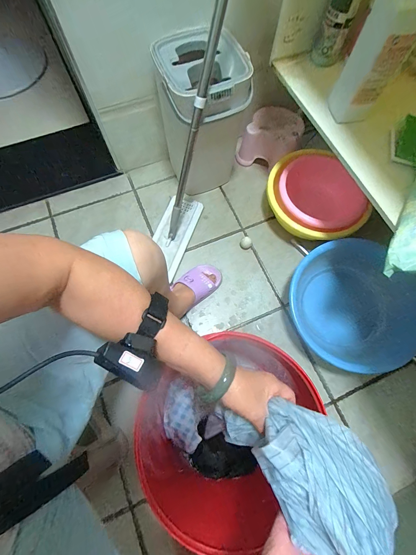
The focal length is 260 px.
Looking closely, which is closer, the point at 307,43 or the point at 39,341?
the point at 39,341

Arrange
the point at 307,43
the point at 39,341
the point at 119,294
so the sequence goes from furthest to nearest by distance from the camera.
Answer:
1. the point at 307,43
2. the point at 39,341
3. the point at 119,294

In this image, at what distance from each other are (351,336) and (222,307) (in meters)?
0.393

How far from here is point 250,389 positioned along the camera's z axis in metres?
0.319

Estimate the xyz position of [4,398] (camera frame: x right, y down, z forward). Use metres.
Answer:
(-0.278, 0.165, 0.348)

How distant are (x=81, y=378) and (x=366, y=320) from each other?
2.481 feet

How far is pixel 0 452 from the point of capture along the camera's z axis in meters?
0.325

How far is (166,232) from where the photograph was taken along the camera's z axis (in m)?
0.871

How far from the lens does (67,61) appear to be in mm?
705

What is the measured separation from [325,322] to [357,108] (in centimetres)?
56.0

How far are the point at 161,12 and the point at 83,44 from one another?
0.255 metres

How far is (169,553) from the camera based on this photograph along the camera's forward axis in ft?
1.860

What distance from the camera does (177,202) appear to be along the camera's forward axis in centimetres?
75.1

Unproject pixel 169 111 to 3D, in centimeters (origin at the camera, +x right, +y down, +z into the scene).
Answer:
(-12.2, -52.3, 80.7)

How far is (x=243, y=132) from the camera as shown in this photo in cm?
91.6

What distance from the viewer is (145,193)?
0.937m

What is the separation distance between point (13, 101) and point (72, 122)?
1.052 ft

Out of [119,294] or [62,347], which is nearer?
[119,294]

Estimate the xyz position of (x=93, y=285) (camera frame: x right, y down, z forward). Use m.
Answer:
(-0.122, 0.008, 0.273)

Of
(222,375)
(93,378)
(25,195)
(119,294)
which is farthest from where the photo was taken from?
(25,195)

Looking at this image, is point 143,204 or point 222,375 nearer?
point 222,375

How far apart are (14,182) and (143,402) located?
113.0 centimetres

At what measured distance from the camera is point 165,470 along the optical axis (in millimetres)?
536
